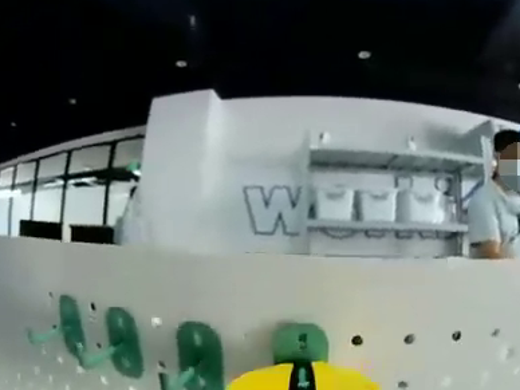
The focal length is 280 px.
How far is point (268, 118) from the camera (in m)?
2.692
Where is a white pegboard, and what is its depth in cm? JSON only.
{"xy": [457, 335], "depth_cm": 12.4}
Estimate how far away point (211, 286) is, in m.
0.132
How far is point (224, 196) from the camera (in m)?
2.701
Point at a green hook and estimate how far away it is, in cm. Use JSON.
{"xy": [300, 346], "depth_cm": 12.4}
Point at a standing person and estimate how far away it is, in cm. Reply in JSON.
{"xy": [503, 215], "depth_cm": 105.7}
